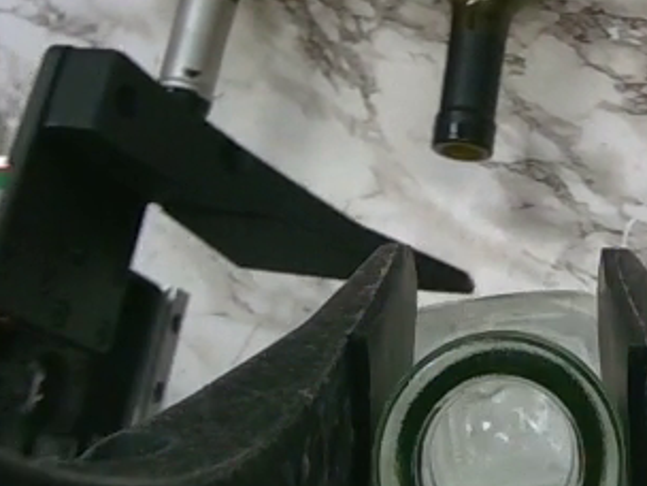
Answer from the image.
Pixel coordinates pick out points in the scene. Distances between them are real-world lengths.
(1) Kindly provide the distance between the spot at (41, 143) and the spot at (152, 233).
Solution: ~0.358 metres
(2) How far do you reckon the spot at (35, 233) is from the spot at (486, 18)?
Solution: ~0.271 metres
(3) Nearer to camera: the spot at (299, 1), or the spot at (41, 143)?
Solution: The spot at (41, 143)
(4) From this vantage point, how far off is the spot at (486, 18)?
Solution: ~0.431 metres
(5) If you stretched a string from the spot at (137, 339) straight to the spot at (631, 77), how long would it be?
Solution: ~0.322 metres
